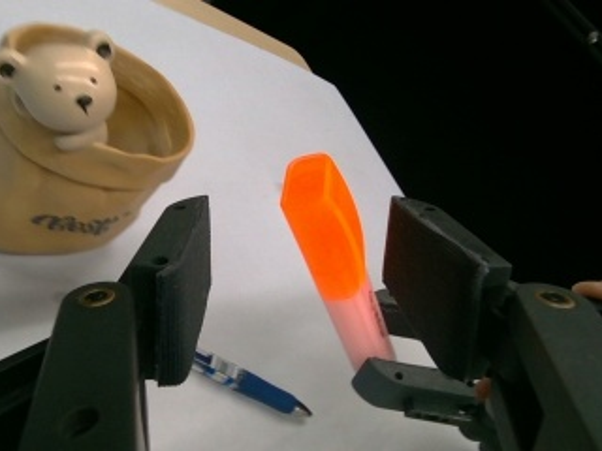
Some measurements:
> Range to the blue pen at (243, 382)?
It's roughly 0.22 m from the lens.
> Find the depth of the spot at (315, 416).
The camera is 0.26 m from the spot at (315, 416).
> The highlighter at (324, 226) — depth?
It's roughly 0.11 m from the lens.
